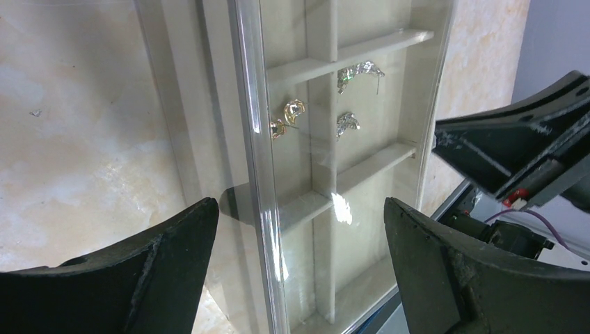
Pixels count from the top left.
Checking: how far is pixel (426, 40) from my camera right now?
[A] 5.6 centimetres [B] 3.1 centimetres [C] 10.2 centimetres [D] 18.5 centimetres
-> [D]
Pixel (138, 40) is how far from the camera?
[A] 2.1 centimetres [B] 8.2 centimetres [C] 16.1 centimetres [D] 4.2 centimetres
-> [C]
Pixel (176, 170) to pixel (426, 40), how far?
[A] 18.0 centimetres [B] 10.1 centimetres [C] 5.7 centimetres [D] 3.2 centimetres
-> [A]
